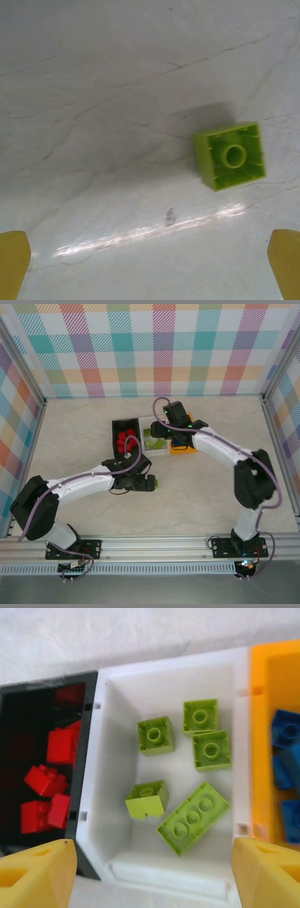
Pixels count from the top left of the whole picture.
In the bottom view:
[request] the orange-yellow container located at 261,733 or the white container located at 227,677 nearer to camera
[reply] the orange-yellow container
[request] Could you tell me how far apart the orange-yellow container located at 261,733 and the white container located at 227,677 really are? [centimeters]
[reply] 6.1 centimeters
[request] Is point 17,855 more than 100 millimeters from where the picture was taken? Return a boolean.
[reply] false
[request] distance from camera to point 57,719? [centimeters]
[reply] 30.2 centimeters
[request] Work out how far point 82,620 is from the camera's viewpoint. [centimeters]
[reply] 34.8 centimeters
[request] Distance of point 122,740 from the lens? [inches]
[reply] 9.0 inches
